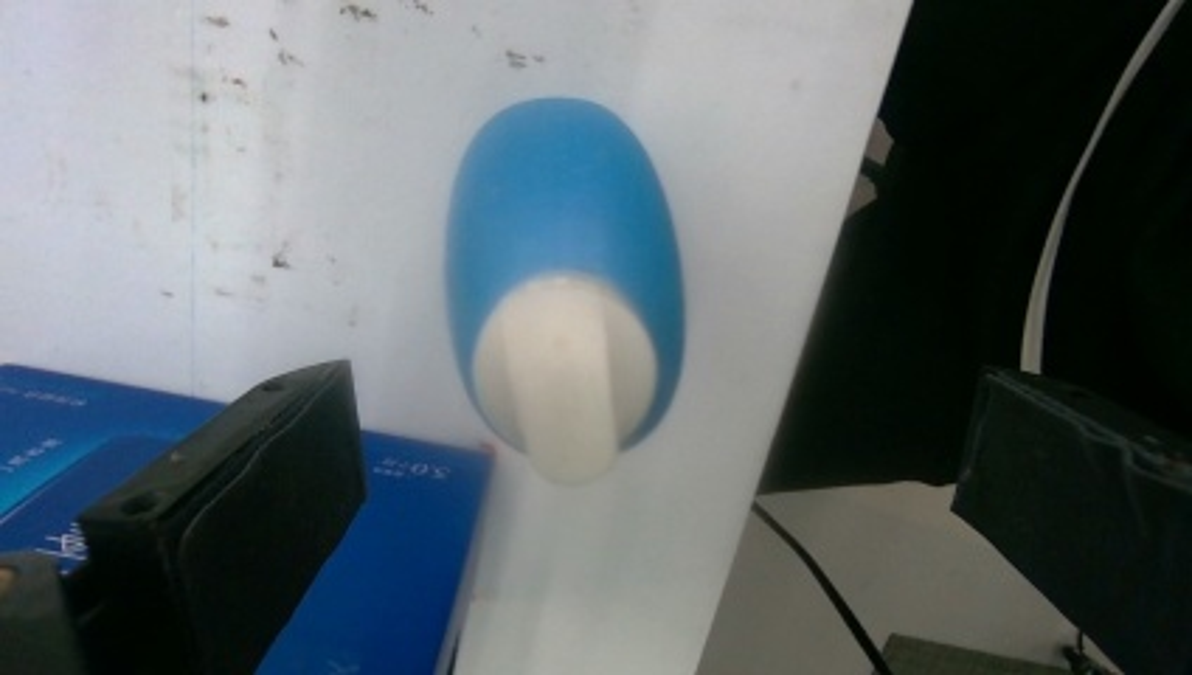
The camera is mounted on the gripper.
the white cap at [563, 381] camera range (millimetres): 102
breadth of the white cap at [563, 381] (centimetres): 3.3
